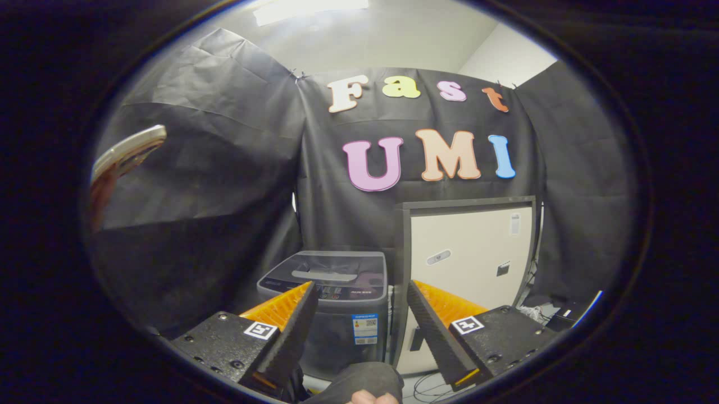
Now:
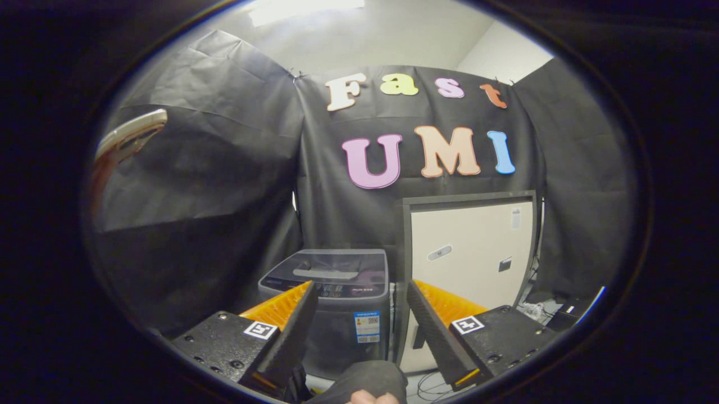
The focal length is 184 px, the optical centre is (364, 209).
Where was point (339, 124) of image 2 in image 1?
[340, 126]
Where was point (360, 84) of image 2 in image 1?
[363, 86]
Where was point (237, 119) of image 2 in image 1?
[238, 119]
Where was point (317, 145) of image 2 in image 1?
[318, 146]
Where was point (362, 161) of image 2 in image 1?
[363, 164]
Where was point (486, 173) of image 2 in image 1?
[486, 177]
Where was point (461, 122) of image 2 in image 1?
[462, 126]
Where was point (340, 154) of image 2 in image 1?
[341, 156]
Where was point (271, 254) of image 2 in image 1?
[270, 255]
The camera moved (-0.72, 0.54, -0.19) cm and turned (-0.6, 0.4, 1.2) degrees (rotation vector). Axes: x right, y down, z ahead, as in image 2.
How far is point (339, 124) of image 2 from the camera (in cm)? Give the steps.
Match in image 1: (340, 126)
Lens distortion: too large to triangulate
Estimated depth: about 66.6 cm
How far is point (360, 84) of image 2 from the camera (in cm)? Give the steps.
Match in image 1: (363, 86)
Lens distortion: too large to triangulate
Estimated depth: about 65.0 cm
